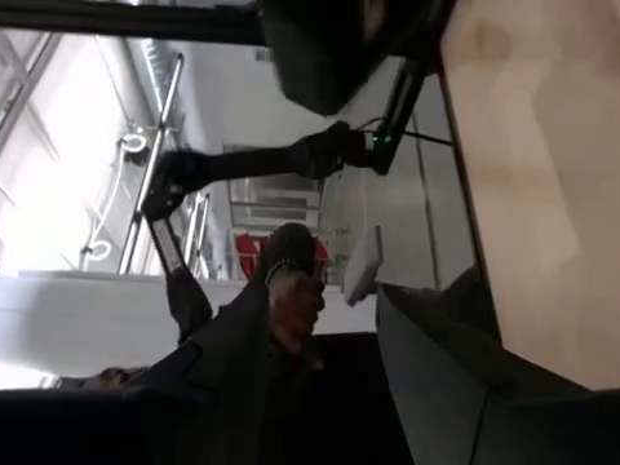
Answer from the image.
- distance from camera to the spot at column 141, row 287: 2.4m
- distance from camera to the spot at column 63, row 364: 2.2m
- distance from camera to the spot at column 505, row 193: 0.4m
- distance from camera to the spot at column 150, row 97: 3.8m
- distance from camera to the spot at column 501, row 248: 0.4m
